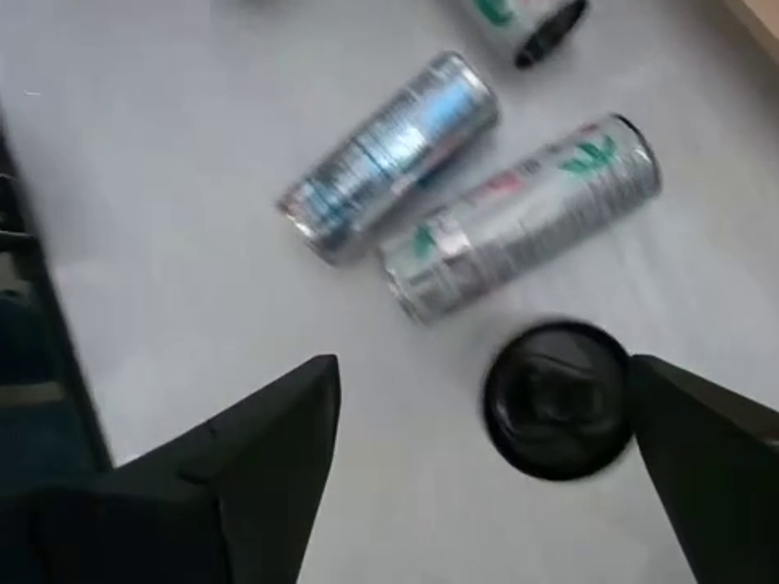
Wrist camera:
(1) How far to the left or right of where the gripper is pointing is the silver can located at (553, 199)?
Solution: 4.9cm to the right
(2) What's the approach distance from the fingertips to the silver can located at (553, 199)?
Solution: Approx. 18.2cm
